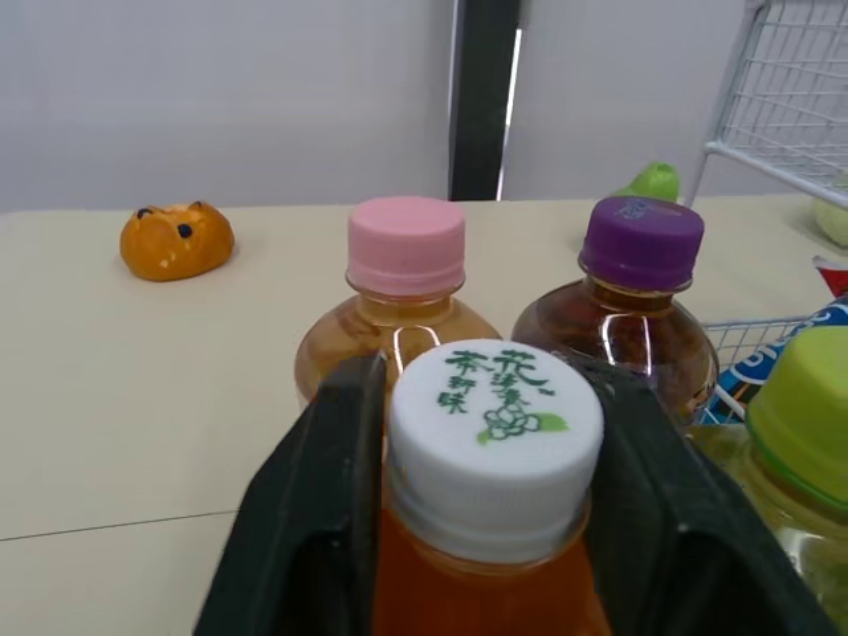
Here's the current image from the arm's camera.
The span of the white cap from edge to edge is 28 millimeters.
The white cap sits 70 millimeters from the camera.
